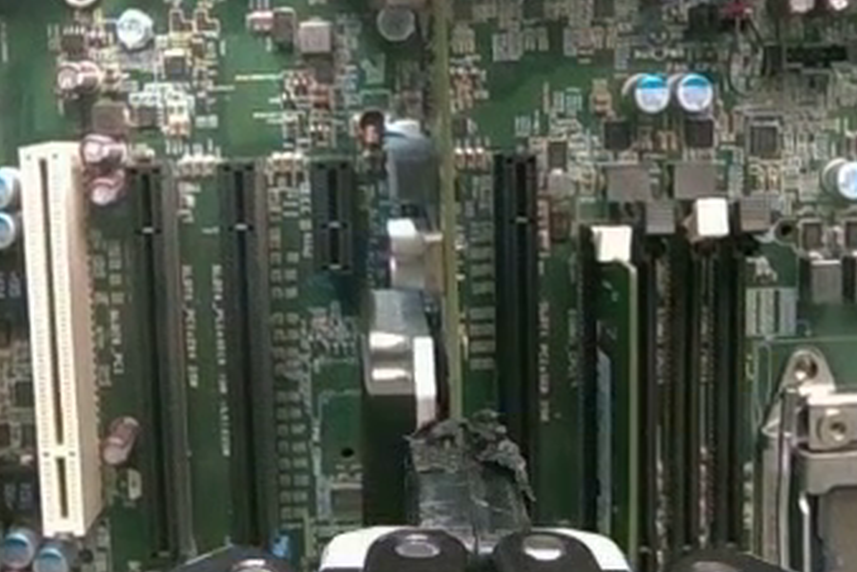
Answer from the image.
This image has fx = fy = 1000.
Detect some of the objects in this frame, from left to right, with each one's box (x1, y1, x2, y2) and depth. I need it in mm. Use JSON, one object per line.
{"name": "white PCI slot", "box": [20, 142, 104, 537], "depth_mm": 213}
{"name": "blue capacitor", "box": [624, 73, 672, 116], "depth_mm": 219}
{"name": "blue capacitor", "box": [672, 73, 715, 116], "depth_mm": 217}

